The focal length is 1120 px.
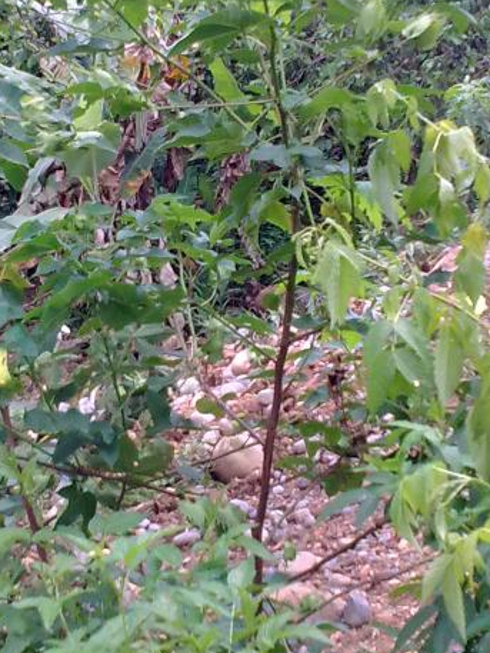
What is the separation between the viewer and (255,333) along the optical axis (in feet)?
5.21

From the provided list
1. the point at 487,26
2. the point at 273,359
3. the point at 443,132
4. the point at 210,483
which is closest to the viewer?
the point at 443,132

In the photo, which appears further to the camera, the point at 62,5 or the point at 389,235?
the point at 389,235

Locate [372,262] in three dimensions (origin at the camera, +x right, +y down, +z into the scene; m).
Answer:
(0.12, -0.06, 1.10)

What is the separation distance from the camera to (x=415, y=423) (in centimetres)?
111

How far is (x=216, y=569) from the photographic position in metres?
1.05

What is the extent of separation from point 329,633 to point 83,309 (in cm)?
51

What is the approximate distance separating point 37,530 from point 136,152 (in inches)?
28.7

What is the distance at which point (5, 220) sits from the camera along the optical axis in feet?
3.84

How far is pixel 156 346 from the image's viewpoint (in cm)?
136

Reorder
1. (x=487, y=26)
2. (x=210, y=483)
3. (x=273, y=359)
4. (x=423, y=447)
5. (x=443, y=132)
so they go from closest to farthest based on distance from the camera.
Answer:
(x=443, y=132), (x=423, y=447), (x=273, y=359), (x=210, y=483), (x=487, y=26)

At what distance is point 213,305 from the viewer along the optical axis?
59.7 inches

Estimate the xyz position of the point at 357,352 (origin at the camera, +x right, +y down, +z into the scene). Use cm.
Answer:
(15, 3, 148)

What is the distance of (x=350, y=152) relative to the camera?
123cm

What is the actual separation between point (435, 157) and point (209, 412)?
1.98 feet

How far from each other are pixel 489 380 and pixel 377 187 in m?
0.21

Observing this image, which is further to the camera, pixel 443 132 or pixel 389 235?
pixel 389 235

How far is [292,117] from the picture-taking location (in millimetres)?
1179

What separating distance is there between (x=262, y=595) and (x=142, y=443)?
0.38m

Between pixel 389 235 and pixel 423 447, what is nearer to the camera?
pixel 423 447

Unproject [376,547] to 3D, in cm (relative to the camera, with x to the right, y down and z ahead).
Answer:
(38, 65, 333)

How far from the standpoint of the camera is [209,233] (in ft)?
4.51

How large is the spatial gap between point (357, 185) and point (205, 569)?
475mm
